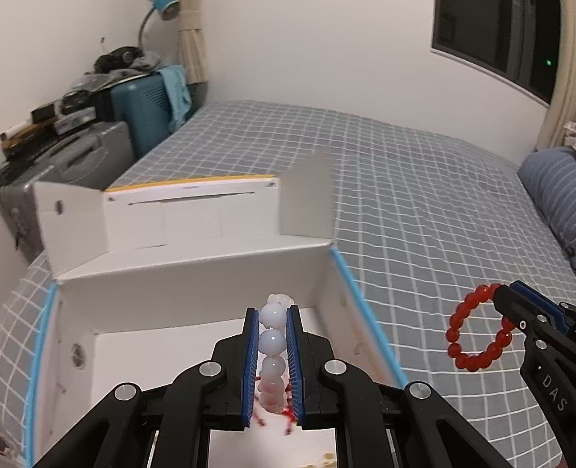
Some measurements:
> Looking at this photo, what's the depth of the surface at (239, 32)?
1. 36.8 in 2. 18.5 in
1.
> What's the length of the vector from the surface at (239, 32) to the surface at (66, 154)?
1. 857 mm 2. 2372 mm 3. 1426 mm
1.
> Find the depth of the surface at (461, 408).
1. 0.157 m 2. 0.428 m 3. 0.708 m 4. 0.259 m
4.
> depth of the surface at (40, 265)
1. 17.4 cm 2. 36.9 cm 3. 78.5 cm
2.
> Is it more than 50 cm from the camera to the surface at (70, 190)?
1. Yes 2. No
2.
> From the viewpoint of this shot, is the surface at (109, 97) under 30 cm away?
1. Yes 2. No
2.
